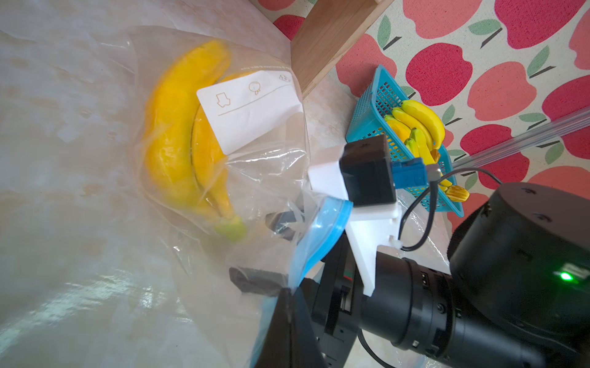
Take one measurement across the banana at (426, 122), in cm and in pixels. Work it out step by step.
True size ≈ 14.2 cm
Edges: (411, 100), (441, 143)
Apparent size = √((441 - 411)² + (143 - 100)²) = 52 px
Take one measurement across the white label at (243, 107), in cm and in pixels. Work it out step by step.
True size ≈ 7.3 cm
Edges: (210, 123), (294, 84)
Apparent size = √((294 - 210)² + (123 - 84)²) = 93 px
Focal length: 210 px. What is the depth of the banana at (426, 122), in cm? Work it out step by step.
Depth = focal length · true size / apparent size = 210 · 14.2 / 52 = 57.3 cm
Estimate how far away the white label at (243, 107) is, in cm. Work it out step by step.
Depth = focal length · true size / apparent size = 210 · 7.3 / 93 = 16.5 cm
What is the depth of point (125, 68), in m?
0.244
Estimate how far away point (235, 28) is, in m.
0.405
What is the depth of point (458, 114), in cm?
66.2
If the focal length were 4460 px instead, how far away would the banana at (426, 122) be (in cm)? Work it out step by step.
Depth = focal length · true size / apparent size = 4460 · 14.2 / 52 = 1217.9 cm
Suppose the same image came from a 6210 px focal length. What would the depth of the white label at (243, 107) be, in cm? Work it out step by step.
Depth = focal length · true size / apparent size = 6210 · 7.3 / 93 = 487.5 cm
